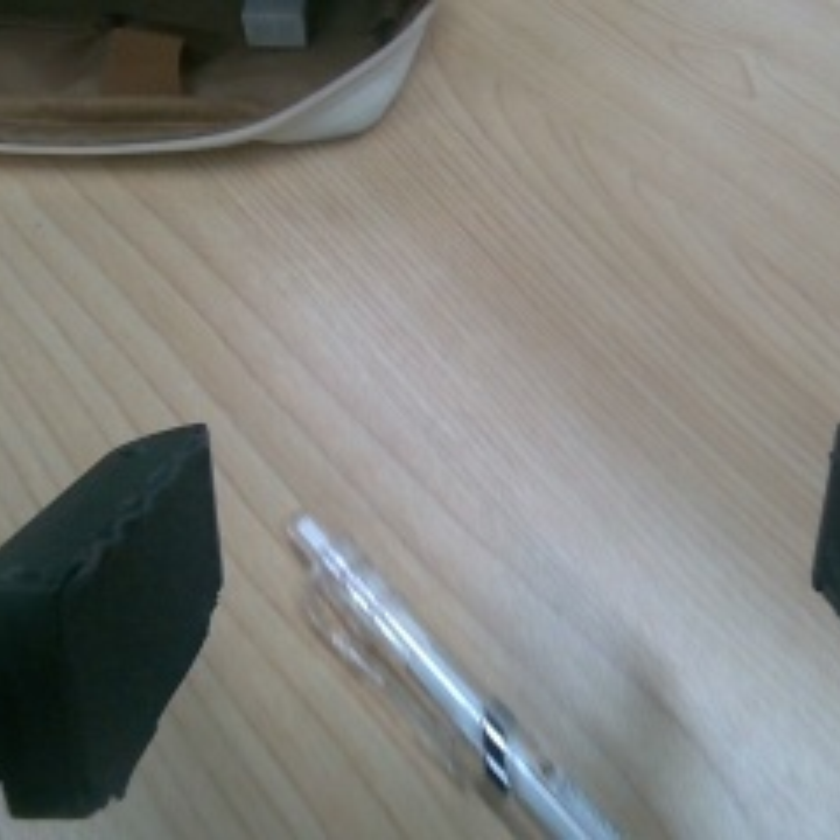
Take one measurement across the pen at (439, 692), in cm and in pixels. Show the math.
True span ≈ 1.2 cm
Edge pixels: (415, 715), (461, 672)
Span in pixels = √((461 - 415)² + (715 - 672)²) = 63 px
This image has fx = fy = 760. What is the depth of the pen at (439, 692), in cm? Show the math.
Depth = focal length × true span / span in pixels = 760 × 1.2 / 63 = 14.5 cm
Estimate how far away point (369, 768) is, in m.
0.139
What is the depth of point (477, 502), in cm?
16.3
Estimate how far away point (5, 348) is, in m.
0.186
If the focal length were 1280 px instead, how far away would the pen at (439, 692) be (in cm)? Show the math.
Depth = focal length × true span / span in pixels = 1280 × 1.2 / 63 = 24.4 cm
